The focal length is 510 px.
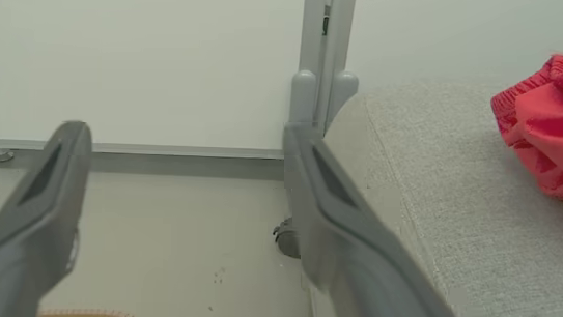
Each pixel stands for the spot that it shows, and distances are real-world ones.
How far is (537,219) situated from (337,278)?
339 mm

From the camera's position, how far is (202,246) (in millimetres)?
838

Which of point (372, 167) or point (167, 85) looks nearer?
point (372, 167)

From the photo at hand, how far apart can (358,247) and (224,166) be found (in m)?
0.952

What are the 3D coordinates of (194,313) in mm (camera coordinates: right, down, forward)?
(-123, 215, 725)

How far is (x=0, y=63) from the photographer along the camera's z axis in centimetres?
81.7

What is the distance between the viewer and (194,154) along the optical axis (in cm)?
95.0

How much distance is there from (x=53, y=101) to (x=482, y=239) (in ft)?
2.439

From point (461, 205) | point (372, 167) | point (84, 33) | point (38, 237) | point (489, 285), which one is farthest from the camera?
point (84, 33)

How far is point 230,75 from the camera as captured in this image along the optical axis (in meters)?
0.870

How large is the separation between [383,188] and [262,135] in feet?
1.625

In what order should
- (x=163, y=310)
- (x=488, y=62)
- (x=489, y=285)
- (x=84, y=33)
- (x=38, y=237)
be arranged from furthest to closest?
(x=488, y=62) → (x=84, y=33) → (x=163, y=310) → (x=489, y=285) → (x=38, y=237)

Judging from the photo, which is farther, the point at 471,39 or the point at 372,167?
the point at 471,39

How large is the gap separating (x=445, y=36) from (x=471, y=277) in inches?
23.07

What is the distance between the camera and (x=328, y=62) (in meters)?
0.871

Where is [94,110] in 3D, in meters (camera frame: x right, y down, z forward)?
(-0.336, -0.084, 0.878)

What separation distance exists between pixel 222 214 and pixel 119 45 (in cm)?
34.6

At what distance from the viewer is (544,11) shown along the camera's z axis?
2.796 feet

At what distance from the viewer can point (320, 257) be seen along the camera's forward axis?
9.4cm

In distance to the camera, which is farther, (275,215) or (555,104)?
(275,215)

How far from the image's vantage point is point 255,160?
3.452ft

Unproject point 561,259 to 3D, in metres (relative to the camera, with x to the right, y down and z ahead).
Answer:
(0.165, 0.059, 0.357)

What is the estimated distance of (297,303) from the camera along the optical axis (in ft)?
2.505
